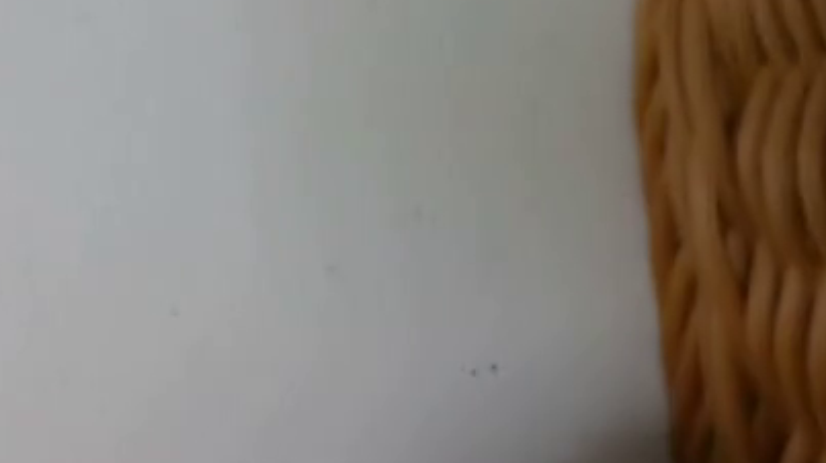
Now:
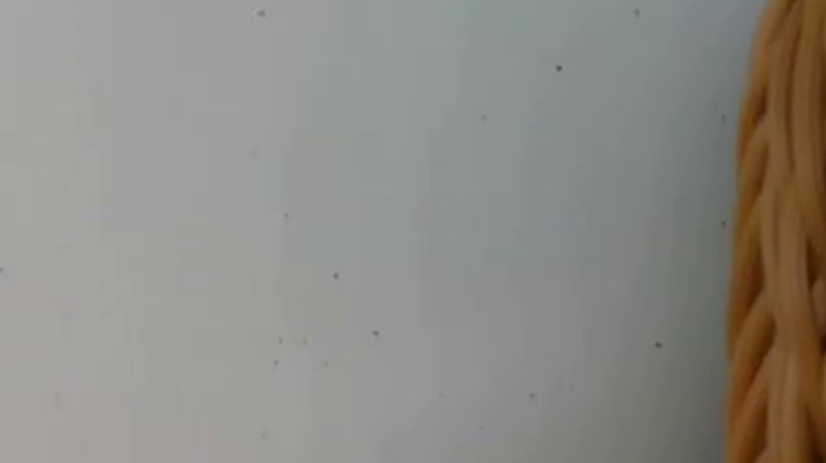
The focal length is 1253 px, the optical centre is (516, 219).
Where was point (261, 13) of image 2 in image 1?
out of view
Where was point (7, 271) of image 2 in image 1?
out of view
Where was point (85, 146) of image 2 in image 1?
out of view
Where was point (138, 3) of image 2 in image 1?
out of view
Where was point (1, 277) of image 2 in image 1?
out of view
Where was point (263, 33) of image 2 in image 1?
out of view
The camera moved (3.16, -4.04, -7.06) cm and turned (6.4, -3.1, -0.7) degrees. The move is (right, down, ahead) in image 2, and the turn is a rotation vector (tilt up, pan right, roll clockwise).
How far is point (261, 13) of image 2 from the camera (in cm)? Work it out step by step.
In image 1: out of view, so can't triangulate
Depth ≈ 19.3 cm
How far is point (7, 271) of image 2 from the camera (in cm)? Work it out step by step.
In image 1: out of view, so can't triangulate
Depth ≈ 17.0 cm
